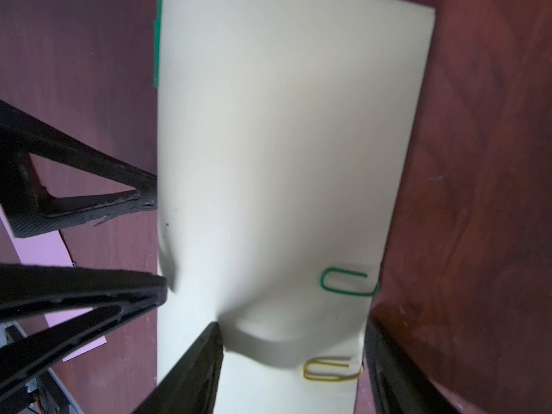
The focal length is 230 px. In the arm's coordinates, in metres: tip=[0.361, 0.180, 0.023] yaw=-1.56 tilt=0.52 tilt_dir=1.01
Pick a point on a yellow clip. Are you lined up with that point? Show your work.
Yellow clip: at (333, 369)
Going straight down, the gripper lands at: (310, 313)
Error right in the picture ≈ 0.013 m
Error up in the picture ≈ -0.020 m
Picture right, in the arm's axes = (cos(yaw), sin(yaw)) = (cos(-1.56), sin(-1.56)) = (0.011, -1.000)
Picture up, in the arm's axes = (-sin(yaw), cos(yaw)) = (1.000, 0.011)
Move = error right · picture right + error up · picture up = 0.013 · (0.011, -1.000) + (-0.020) · (1.000, 0.011) = (-0.020, -0.013) m
Target = tip + move = (0.361, 0.180) + (-0.020, -0.013) = (0.341, 0.167) m
Distance to move = √((-0.020)² + (-0.013)²) = 0.024 m
Lined up (within 0.02 m)? 0.024 ≥ 0.02, so no
